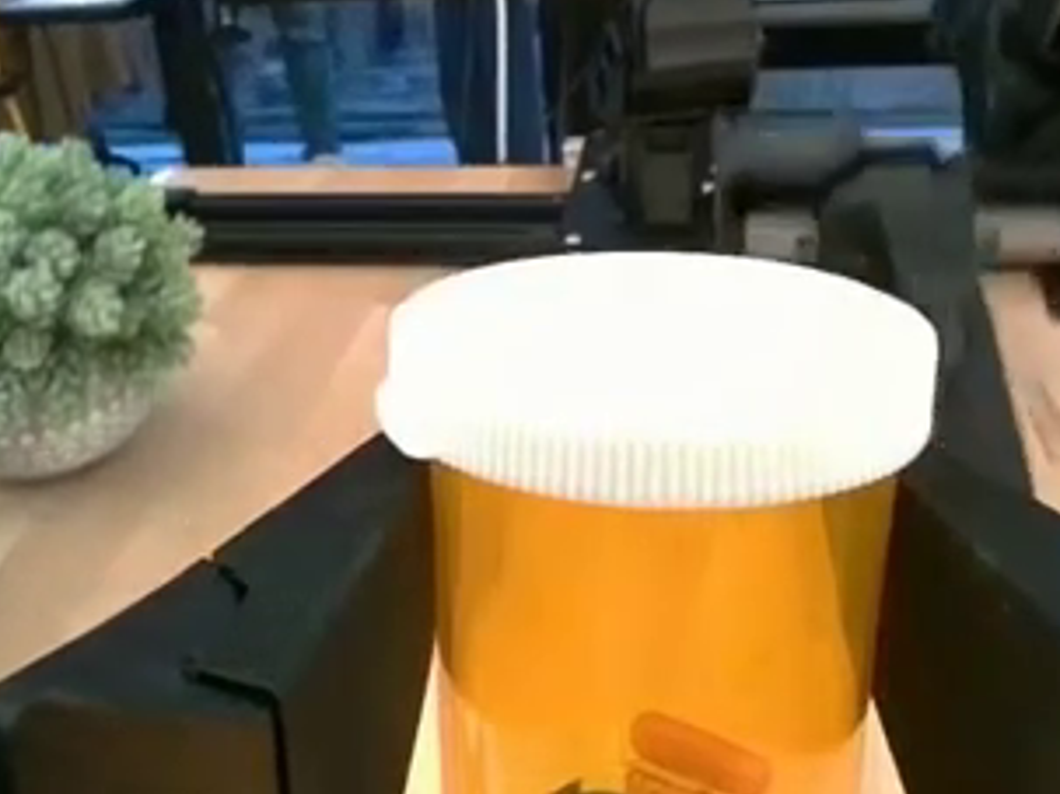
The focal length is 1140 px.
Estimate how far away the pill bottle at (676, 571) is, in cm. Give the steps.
Physical size ≈ 3.5 cm
Endpoints: (435, 571), (883, 571)
Size in pixels = 883 - 435 = 448 px
Depth = focal length × physical size / size in pixels = 1140 × 3.5 / 448 = 8.9 cm
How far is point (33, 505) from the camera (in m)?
0.48
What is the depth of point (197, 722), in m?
0.05
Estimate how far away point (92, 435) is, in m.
0.48
